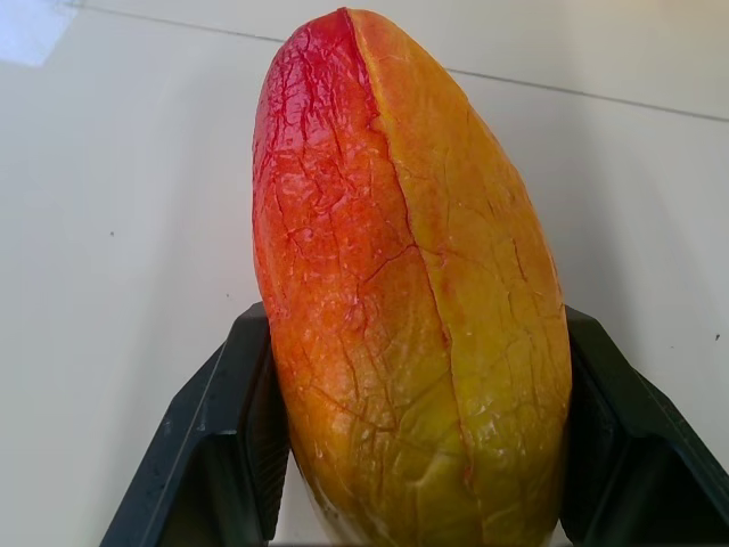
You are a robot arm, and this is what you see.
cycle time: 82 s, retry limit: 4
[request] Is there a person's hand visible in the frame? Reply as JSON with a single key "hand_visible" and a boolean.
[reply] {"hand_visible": false}
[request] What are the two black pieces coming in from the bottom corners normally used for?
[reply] gripping and holding objects
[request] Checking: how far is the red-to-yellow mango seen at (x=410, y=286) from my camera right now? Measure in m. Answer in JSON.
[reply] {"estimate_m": 0.059}
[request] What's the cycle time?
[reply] The cycle time is 82 s.
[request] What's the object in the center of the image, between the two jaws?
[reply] a wrinkled mango
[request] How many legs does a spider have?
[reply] eight legs
